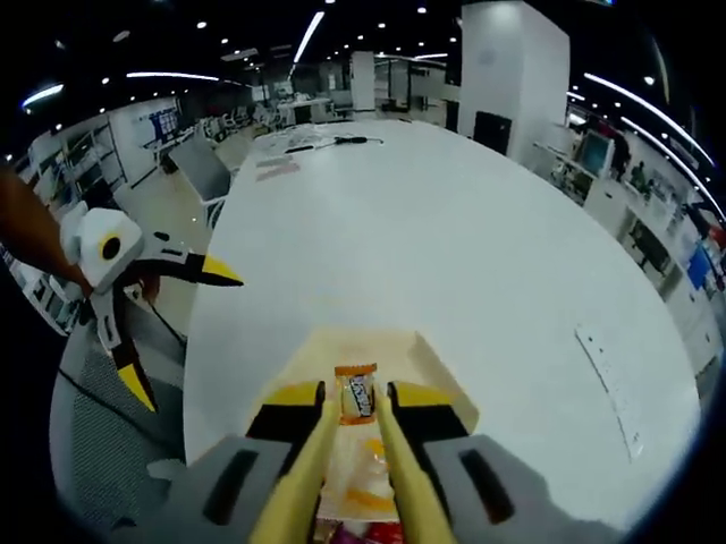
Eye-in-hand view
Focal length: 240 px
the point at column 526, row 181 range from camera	0.667 m
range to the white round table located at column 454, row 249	0.399 m
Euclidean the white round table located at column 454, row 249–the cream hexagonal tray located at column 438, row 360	0.236 m
